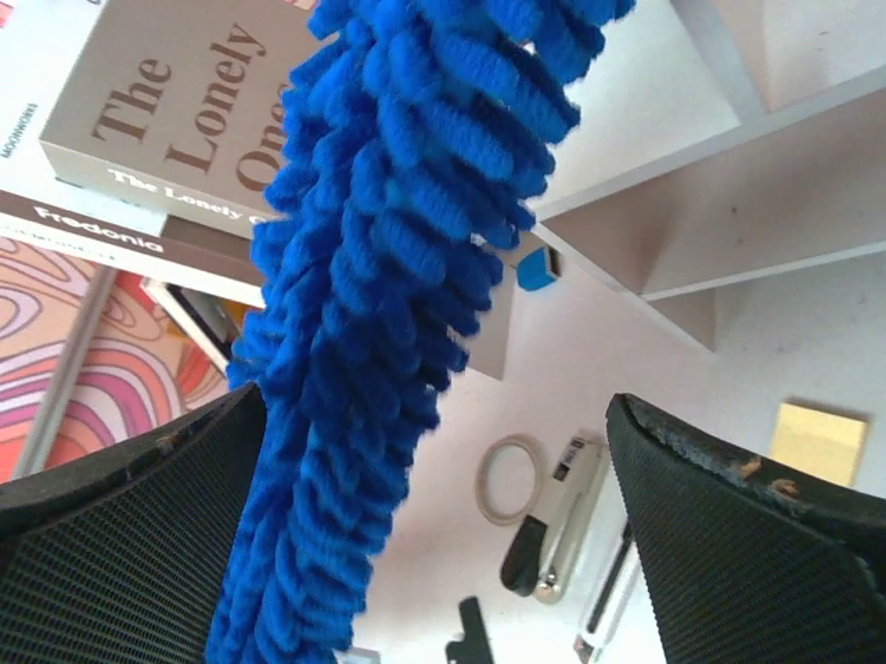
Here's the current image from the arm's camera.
Quick question, how long is the stapler at pixel (543, 554), in mm? No need to be exact.
=> 144
which one is more distant the long blue fluffy microfiber duster or the stapler at pixel (543, 554)
=> stapler
Depth estimate for the small yellow paper, please. In mm, please. No need to be exact.
=> 375
